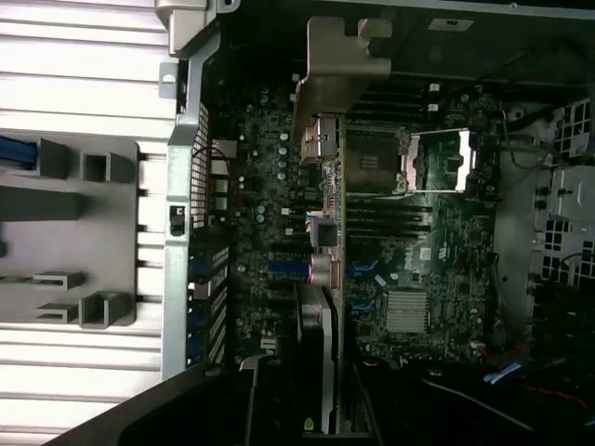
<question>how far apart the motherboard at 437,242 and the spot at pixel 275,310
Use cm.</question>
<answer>19.0 centimetres.</answer>
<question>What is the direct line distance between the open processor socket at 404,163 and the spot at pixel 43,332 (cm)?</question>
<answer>44.5 centimetres.</answer>
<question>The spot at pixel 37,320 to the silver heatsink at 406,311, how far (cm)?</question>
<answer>40.7 centimetres.</answer>
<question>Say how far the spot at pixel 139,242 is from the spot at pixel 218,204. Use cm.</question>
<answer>11.2 centimetres.</answer>
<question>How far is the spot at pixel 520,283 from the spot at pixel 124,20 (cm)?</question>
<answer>53.0 centimetres.</answer>
